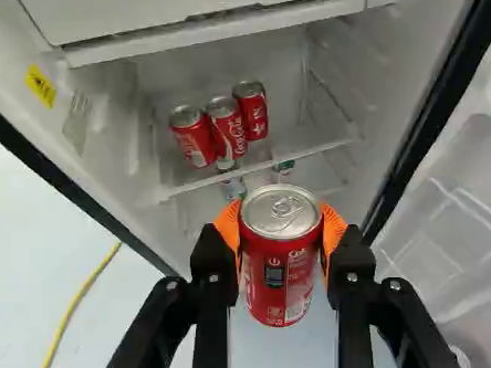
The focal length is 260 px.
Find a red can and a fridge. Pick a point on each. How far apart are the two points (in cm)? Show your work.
Red can: at (250, 93), depth ≈ 44.3 cm
Fridge: at (427, 38), depth ≈ 30.6 cm
Difference across the image ≈ 22.6 cm
Depth difference = 44.3 - 30.6 = 13.7 cm
Total distance = √(difference across the image² + depth difference²) = √(22.6² + 13.7²) = 26.4 cm
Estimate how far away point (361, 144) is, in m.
0.53
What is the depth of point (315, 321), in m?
0.68
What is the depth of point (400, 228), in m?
0.41
